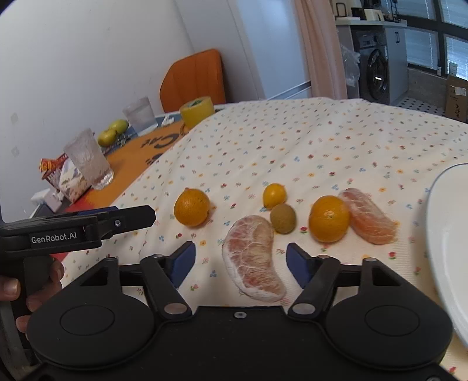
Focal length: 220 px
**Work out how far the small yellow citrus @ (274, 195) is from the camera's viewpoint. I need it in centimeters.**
22.2 centimeters

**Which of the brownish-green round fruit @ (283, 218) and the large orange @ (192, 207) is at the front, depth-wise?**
The brownish-green round fruit

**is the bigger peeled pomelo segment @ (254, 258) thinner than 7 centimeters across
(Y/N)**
Y

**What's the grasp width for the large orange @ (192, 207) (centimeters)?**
3.9 centimeters

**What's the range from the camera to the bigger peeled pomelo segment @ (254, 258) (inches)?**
7.0 inches

